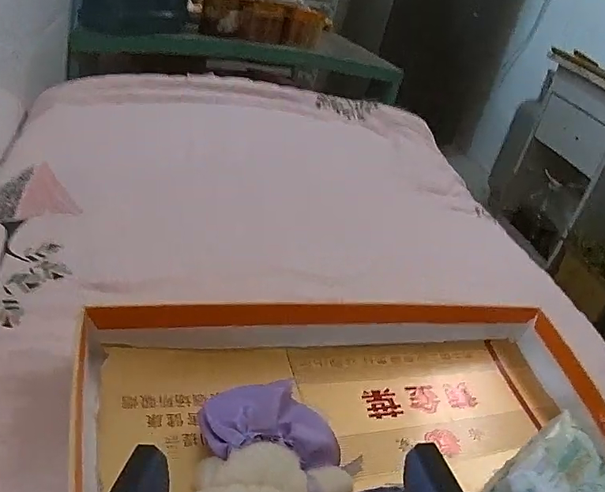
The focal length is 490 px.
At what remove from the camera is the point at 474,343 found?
1.032ft

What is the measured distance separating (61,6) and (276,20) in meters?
0.509

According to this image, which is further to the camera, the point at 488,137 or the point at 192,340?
the point at 488,137

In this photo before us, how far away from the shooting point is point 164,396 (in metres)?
0.220

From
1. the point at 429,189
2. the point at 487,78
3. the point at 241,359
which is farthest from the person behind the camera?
the point at 487,78

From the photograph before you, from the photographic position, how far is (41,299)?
0.257 m

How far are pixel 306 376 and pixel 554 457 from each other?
13.6 centimetres

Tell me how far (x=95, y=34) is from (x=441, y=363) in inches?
39.93

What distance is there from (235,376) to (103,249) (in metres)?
0.140

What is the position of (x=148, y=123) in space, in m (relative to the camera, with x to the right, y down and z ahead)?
(-0.167, -0.139, 0.506)

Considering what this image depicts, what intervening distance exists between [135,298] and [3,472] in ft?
0.439

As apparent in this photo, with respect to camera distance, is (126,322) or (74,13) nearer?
(126,322)

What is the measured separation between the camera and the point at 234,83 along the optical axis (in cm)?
61.9

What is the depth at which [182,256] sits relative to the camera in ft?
1.068

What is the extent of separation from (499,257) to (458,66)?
208.5cm

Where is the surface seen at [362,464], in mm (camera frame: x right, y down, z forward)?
(30, 104, 214)

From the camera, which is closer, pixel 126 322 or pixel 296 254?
pixel 126 322

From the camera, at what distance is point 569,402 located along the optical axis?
0.906 ft

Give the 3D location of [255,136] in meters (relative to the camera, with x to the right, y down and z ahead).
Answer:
(-0.051, -0.123, 0.530)

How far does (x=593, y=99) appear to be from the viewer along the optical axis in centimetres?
125.7

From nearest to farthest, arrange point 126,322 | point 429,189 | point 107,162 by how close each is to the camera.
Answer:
point 126,322 → point 107,162 → point 429,189

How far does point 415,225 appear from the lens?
453 millimetres

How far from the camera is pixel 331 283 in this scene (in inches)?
13.37
